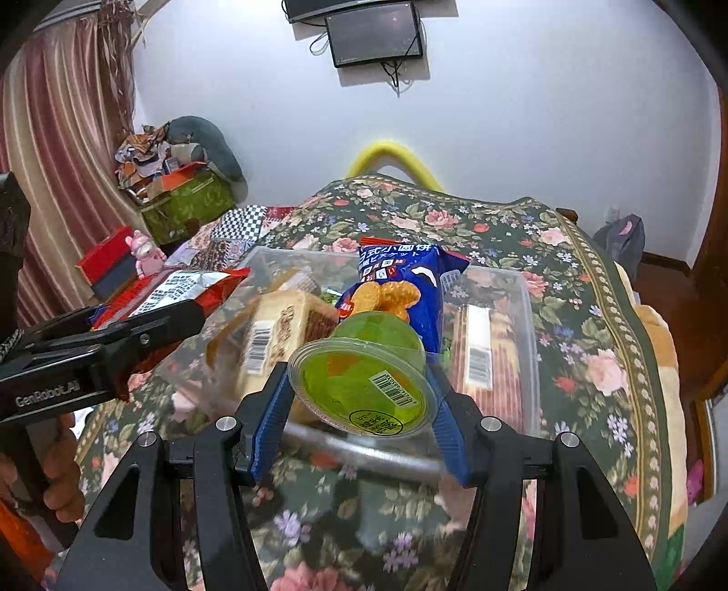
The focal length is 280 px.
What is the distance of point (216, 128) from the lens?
125.0 centimetres

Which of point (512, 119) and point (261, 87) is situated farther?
point (261, 87)

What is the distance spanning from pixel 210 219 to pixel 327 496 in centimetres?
163.5

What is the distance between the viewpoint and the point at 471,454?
6.4 cm

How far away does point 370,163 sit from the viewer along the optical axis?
49.98 inches

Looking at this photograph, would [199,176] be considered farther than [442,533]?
Yes

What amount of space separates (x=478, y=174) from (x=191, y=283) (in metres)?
1.361

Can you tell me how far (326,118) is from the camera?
3.826 ft

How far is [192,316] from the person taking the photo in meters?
0.126

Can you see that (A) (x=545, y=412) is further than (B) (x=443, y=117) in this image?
No

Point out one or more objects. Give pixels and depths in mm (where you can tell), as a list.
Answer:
- blue biscuit bag [401, 282]: 164 mm
- green jelly cup [364, 387]: 98 mm
- floral cloth [591, 318]: 242 mm
- clear bin [528, 318]
- pink toy [145, 250]: 803 mm
- wall screen [373, 32]

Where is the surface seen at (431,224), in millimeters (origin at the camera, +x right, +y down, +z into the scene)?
(135, -138, 479)

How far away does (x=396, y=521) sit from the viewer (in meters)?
0.142

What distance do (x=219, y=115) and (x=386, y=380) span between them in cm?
178.5

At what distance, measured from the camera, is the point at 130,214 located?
124.5cm

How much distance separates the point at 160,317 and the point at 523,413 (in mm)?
194

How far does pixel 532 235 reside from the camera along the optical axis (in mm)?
396

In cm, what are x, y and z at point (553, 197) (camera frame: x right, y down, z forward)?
(99.0, -52.1, 108.3)
